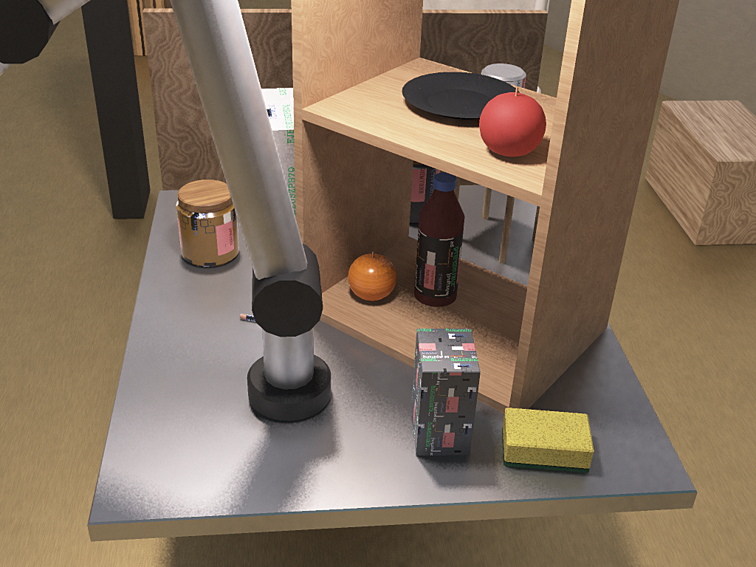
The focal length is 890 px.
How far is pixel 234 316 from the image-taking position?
4.140 ft

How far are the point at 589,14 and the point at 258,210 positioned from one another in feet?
1.26

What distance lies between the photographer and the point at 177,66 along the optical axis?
1.55 m

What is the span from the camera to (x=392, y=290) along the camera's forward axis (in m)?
1.30

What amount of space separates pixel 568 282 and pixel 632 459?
0.726 ft

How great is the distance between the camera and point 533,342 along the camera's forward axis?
104.3cm

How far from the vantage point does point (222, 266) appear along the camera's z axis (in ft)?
4.48

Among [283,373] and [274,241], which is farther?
[283,373]

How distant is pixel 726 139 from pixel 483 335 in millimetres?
1702

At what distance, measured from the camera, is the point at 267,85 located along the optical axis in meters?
1.59

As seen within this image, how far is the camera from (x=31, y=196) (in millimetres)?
2754

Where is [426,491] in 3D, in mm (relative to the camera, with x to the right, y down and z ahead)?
(54, 233, 1001)

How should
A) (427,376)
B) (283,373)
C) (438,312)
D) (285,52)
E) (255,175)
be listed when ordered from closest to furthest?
(255,175) → (427,376) → (283,373) → (438,312) → (285,52)

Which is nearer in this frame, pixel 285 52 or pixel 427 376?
pixel 427 376

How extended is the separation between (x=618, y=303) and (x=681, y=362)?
0.27m

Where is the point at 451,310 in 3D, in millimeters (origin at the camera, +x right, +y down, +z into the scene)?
(104, 38, 1268)

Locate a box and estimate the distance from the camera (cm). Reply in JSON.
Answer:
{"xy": [444, 391], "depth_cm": 99.2}

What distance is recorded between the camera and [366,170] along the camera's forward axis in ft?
4.16

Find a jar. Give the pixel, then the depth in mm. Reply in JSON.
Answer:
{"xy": [207, 223], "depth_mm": 1315}
